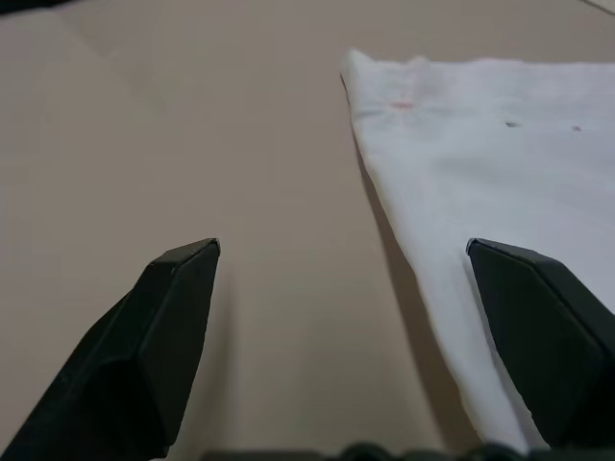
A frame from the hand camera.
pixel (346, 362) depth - 4.4 inches
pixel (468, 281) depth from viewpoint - 4.3 inches
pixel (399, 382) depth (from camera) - 4.2 inches
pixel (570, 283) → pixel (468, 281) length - 1.6 inches
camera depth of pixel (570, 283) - 2.8 inches
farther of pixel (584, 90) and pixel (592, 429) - pixel (584, 90)
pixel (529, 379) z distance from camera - 2.9 inches
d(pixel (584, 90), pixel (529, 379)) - 7.7 inches
